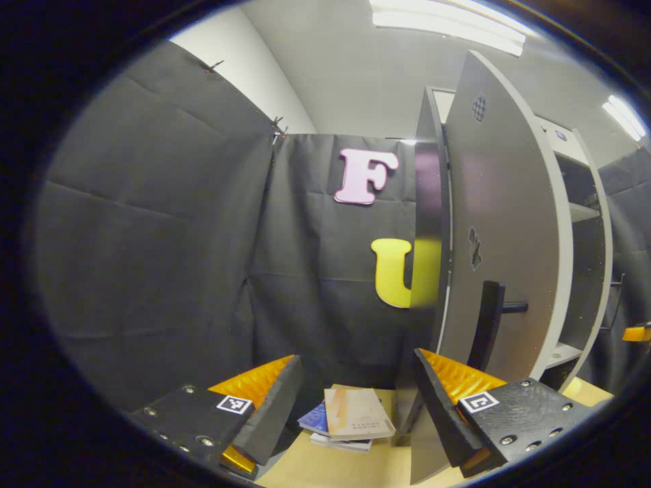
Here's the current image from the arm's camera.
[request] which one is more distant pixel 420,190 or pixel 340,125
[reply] pixel 340,125
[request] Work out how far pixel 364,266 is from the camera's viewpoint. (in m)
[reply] 0.96
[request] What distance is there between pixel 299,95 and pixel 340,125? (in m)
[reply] 0.81
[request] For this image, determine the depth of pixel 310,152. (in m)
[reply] 1.13
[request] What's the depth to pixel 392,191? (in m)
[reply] 1.05
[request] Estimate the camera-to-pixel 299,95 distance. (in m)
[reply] 2.07
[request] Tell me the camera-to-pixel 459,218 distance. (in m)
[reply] 0.33
